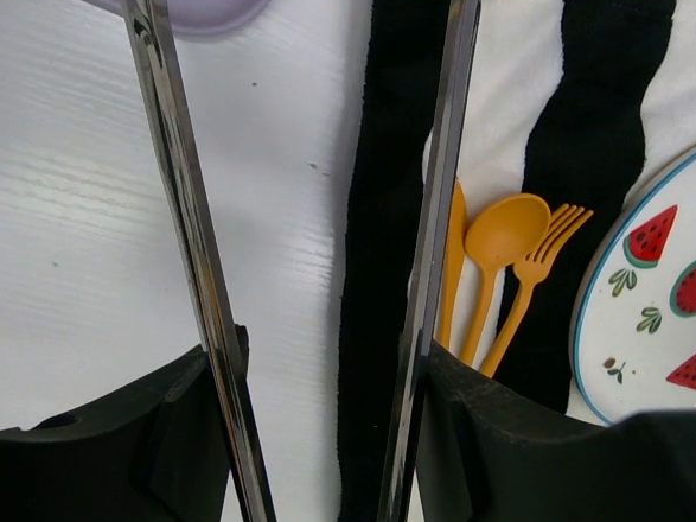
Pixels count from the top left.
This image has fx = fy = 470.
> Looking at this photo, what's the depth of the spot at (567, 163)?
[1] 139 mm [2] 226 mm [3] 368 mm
2
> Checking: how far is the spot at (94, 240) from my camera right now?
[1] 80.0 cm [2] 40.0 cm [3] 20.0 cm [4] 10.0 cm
3
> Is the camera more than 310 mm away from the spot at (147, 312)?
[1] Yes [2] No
2
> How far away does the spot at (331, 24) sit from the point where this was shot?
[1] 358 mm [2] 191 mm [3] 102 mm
2
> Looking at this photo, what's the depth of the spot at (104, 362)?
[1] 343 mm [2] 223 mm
2
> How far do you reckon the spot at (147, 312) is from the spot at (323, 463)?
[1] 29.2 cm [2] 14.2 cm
2
